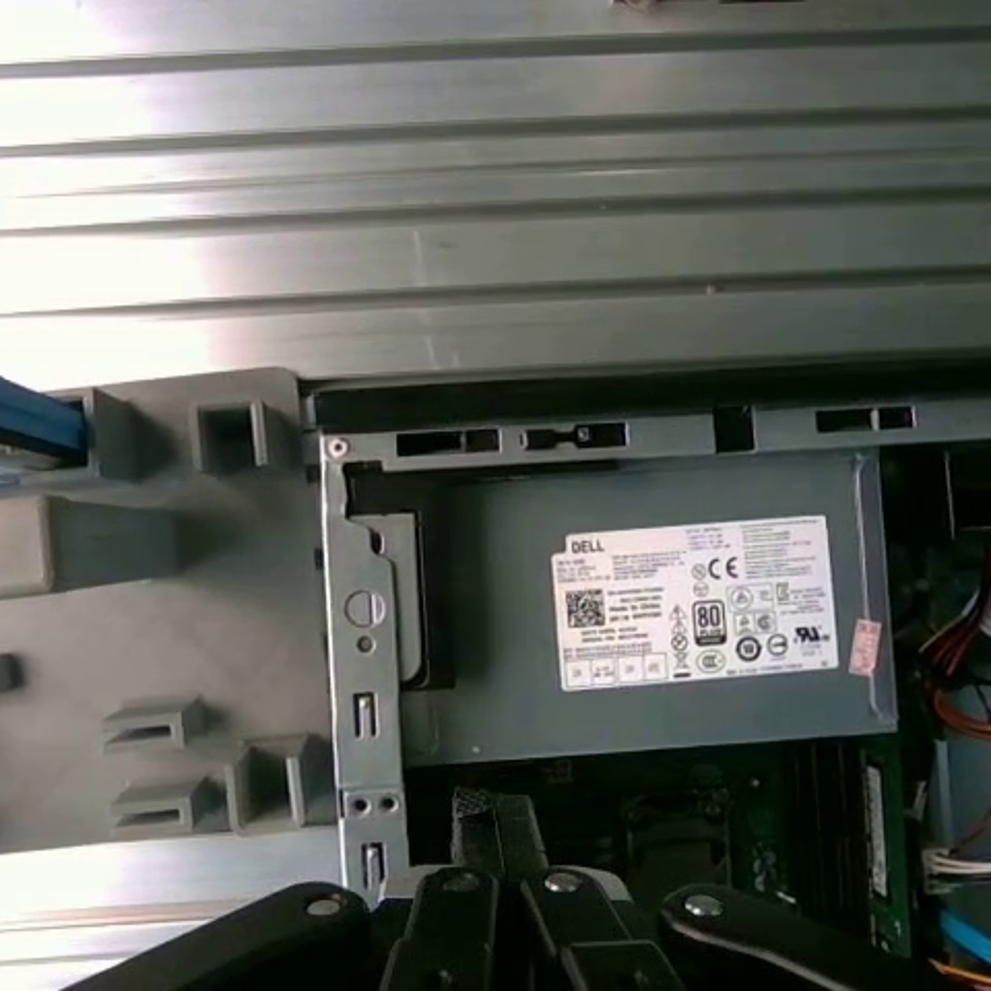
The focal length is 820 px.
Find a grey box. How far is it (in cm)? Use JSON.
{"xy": [508, 711], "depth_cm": 22.1}
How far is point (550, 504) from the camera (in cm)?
22.3
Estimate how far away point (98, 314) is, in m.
0.38
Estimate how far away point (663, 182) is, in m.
0.39
